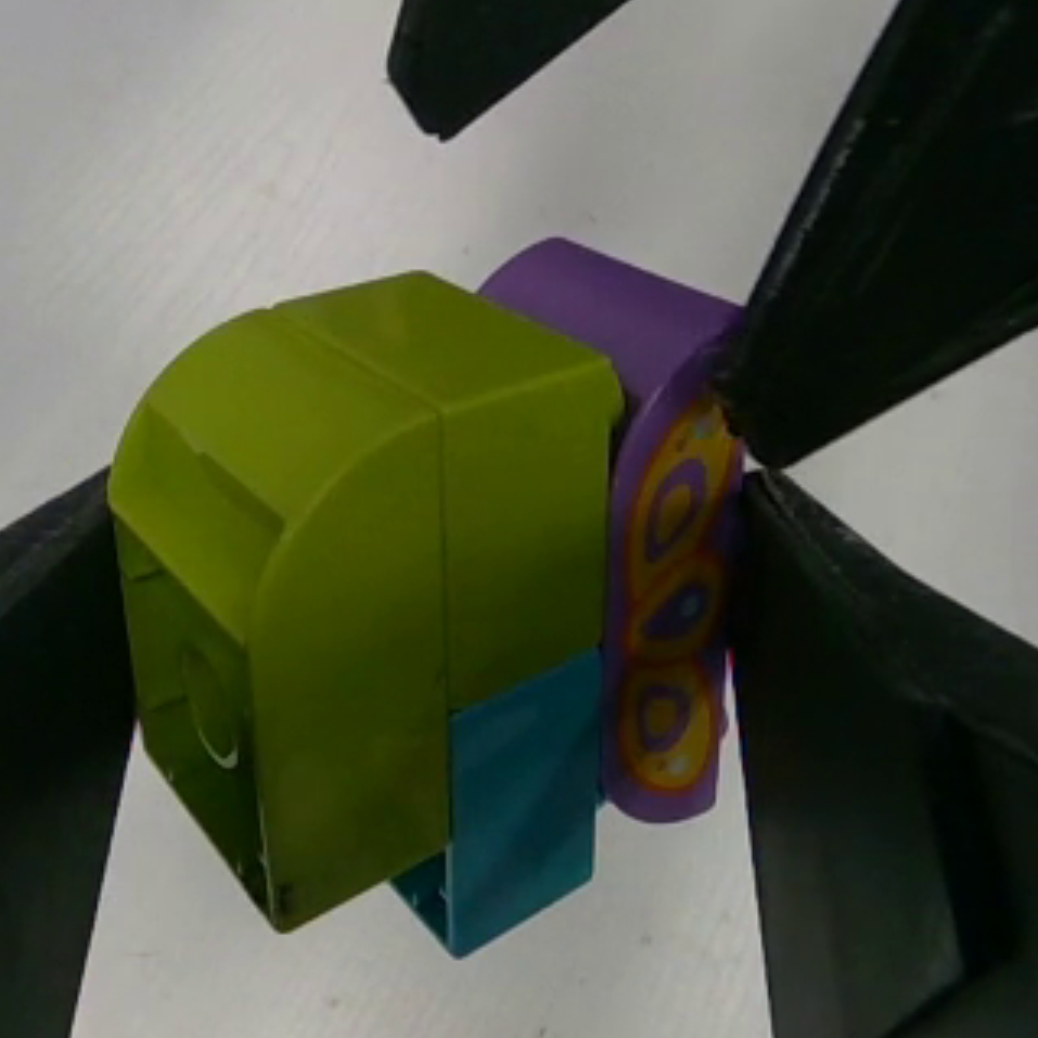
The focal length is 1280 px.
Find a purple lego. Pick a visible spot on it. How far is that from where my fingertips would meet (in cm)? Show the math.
Where the fingertips would meet: pixel (428, 500), depth: about 14.9 cm
Purple lego: pixel (658, 327), depth: about 12.6 cm
Forward = object depth - fingertip depth = 12.6 - 14.9 = -2.3 cm
Right of the fingertips: about 2.4 cm
Down from the fingertips: about -2.0 cm
Total distance = sqrt(forward^2 + right^2 + down^2) = sqrt((-2.3)^2 + 2.4^2 + (-2.0)^2) = 3.9 cm
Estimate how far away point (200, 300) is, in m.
0.327
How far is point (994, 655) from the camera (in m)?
0.091
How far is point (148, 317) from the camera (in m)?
0.320
